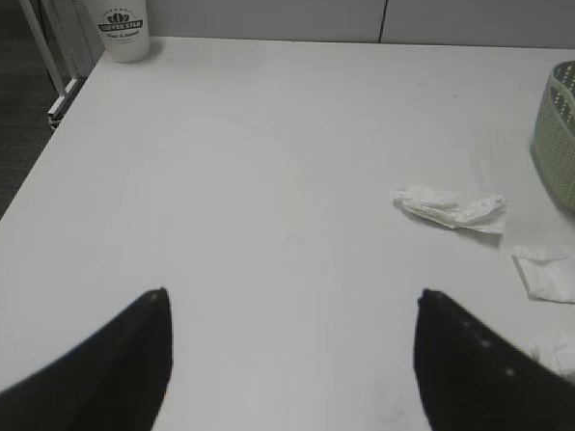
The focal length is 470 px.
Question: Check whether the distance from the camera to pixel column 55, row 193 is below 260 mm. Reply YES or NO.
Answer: NO.

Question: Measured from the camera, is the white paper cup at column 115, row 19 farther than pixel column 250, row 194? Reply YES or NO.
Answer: YES.

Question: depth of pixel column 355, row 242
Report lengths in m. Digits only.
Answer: 0.442

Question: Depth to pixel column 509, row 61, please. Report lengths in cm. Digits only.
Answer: 65.9

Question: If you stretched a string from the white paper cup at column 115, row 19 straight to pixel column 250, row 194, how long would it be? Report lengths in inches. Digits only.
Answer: 11.7

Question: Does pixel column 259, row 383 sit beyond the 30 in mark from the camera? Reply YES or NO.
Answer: NO.

